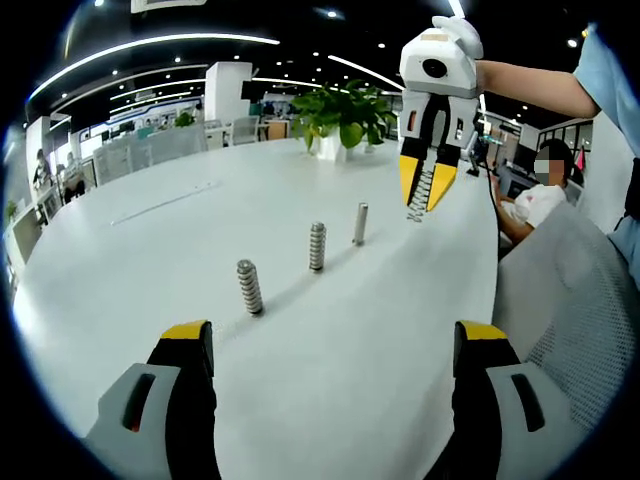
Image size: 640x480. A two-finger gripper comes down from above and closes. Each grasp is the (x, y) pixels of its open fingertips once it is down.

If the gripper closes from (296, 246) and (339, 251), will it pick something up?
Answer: Yes

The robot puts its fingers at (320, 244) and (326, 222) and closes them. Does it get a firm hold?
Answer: No

